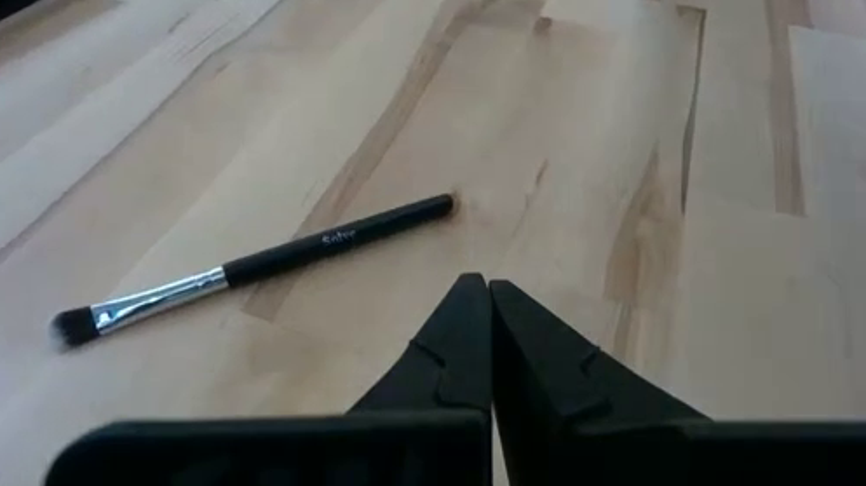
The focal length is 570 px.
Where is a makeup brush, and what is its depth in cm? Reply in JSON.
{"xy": [82, 323], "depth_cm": 17.2}
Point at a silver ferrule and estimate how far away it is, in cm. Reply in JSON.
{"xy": [117, 312], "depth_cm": 17.6}
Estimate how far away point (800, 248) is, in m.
0.202
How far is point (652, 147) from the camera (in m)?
0.239
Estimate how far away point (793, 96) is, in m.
0.265
